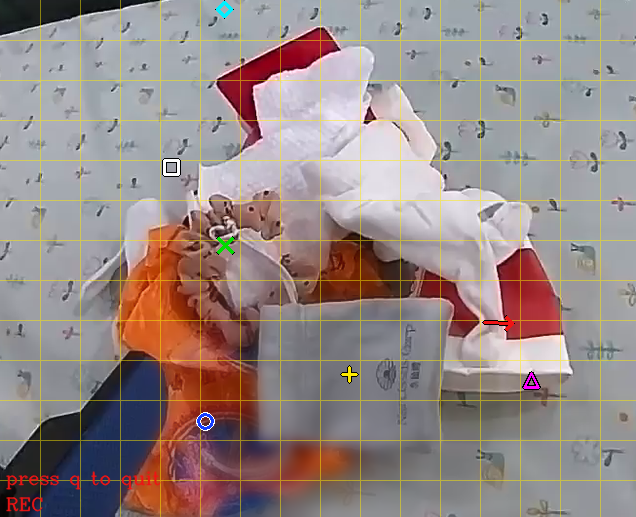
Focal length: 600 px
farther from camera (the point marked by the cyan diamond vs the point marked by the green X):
The point marked by the cyan diamond.
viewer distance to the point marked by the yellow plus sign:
28.9 cm.
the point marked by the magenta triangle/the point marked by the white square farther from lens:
The point marked by the white square.
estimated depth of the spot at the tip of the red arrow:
28.0 cm.
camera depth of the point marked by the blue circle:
30.4 cm.
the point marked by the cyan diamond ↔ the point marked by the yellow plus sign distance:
37.3 cm.
